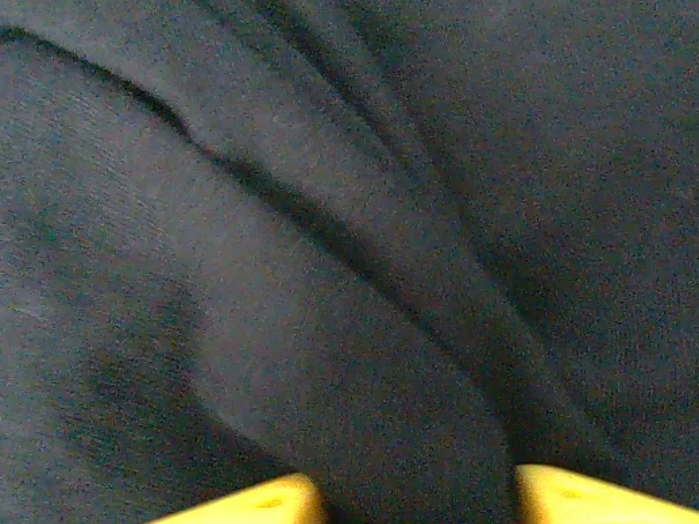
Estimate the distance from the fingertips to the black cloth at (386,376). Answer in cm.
3 cm
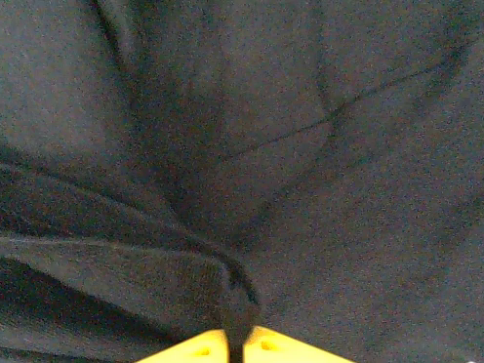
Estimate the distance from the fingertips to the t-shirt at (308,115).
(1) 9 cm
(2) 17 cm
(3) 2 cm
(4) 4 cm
(1)
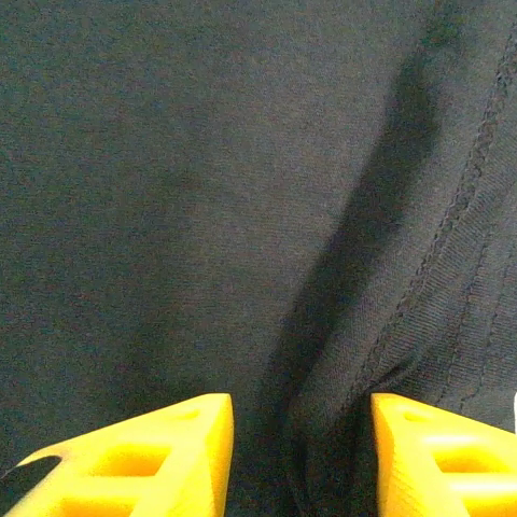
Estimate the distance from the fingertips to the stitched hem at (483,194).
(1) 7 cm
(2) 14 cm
(1)
